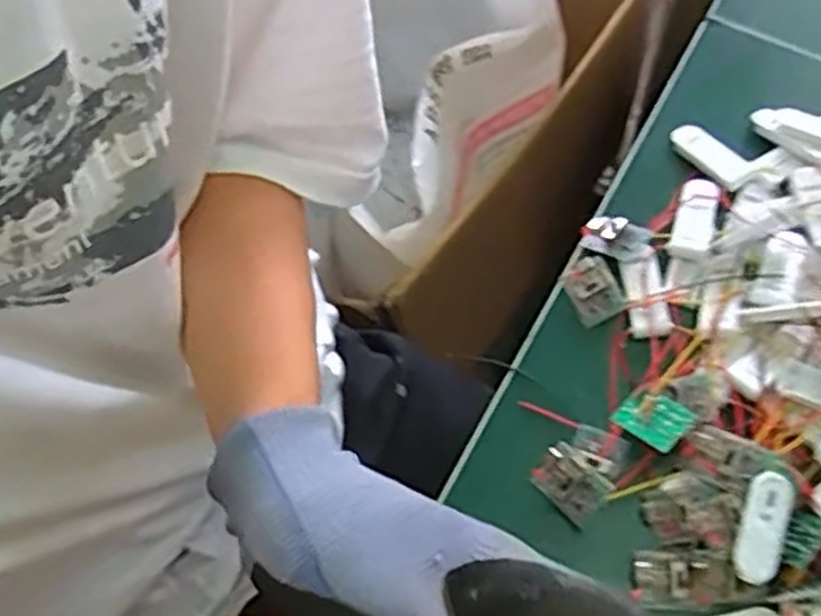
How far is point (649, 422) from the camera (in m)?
0.416
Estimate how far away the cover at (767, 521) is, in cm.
38.5
